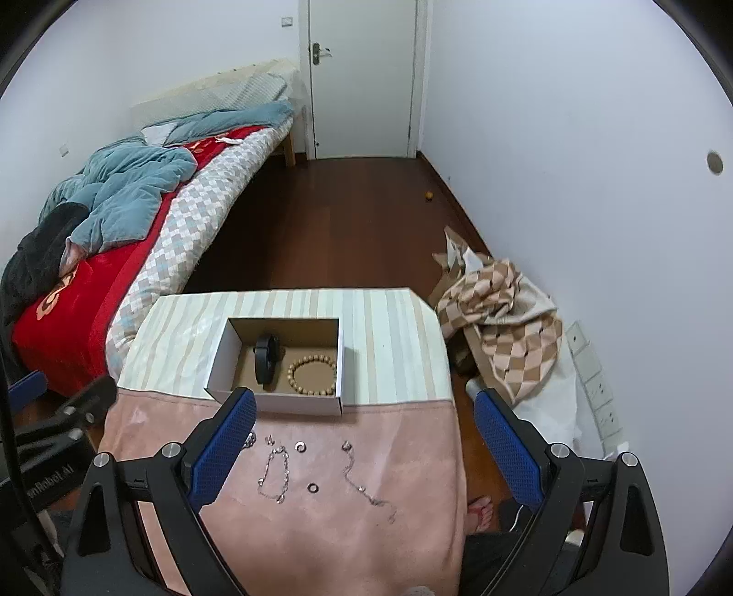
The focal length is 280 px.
**Question:** Is it the pink cloth @ (298, 541) or the open cardboard box @ (220, 362) that's closer to the camera?
**Answer:** pink cloth

**Question:** Find the real distance, not the image one, between the pink cloth @ (298, 541) and the striped cloth @ (389, 349). In centimeters, please.
**Answer:** 31.1

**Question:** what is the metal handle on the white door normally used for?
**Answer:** opening and closing the door

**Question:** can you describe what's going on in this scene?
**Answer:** a two-jawed gripper with blue pads is over a cloth-covered table in a small bedroom. an open box holding a beaded bracelet and a black wristband-like item sits on the table, with silver chains and rings laid out in front of it. behind the table there's an unmade bed on the left, a dark wood floor and a closed white door.

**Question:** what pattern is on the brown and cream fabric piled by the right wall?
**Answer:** a checkered pattern

**Question:** Tell me the distance between the camera and the closed door @ (362, 78). In centimeters, please.
**Answer:** 158.8

